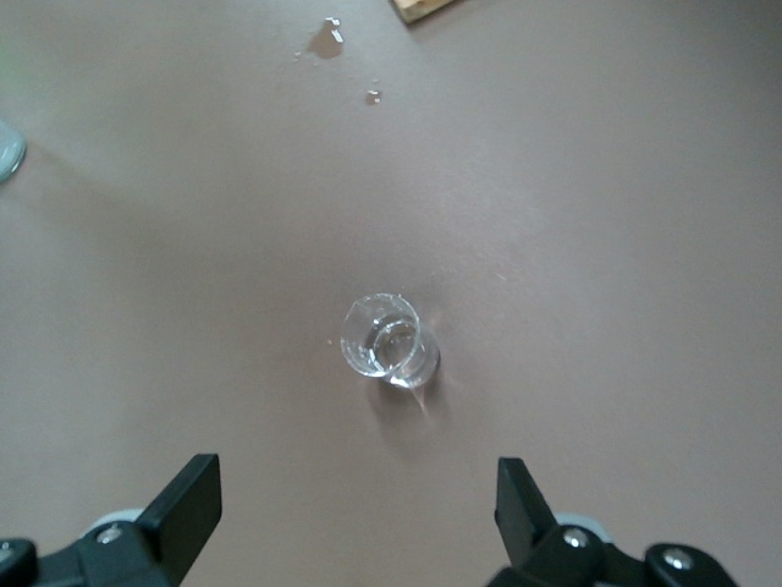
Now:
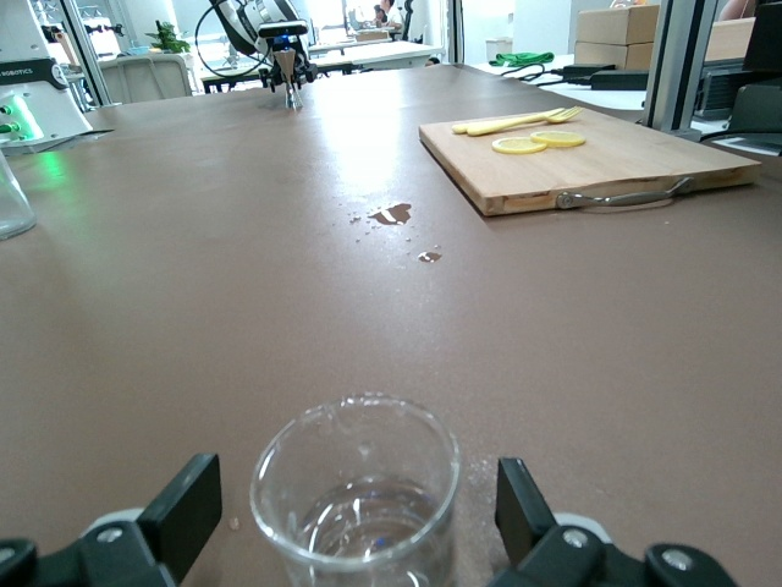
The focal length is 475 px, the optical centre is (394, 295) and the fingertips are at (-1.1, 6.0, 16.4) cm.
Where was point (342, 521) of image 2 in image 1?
[383, 337]
